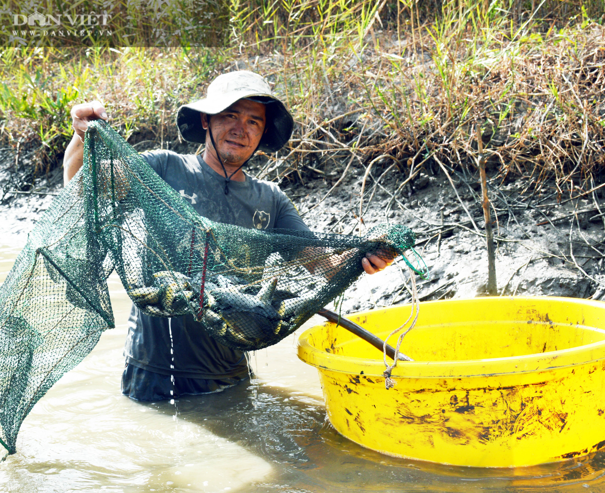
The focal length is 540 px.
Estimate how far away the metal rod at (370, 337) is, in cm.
211.1
